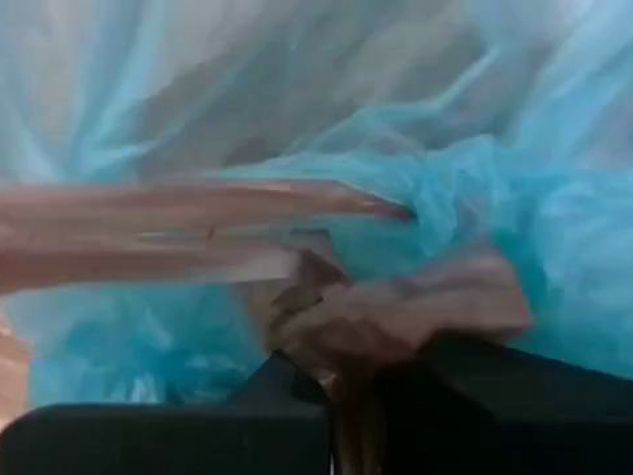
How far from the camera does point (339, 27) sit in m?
0.20

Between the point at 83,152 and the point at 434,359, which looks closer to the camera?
the point at 434,359

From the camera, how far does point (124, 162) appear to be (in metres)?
0.20

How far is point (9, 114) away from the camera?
0.650 feet

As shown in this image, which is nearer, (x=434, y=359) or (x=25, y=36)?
(x=434, y=359)

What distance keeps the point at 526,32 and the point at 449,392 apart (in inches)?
7.55

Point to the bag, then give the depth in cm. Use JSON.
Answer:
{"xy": [409, 218], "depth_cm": 20.6}

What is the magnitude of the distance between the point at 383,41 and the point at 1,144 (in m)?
0.19

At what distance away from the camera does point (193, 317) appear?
207mm

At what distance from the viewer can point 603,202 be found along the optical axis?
20.4 centimetres

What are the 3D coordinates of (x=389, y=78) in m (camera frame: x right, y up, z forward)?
(0.034, 0.074, 0.201)

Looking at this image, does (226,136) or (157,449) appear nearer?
(157,449)

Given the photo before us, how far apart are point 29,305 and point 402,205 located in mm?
201

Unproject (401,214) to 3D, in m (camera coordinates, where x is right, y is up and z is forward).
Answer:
(0.040, 0.011, 0.206)

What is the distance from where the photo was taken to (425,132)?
0.675 ft

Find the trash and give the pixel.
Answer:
[396, 317]

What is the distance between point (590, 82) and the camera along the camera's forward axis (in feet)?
0.65

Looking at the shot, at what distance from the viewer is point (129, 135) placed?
201 mm

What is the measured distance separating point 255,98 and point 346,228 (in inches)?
2.99
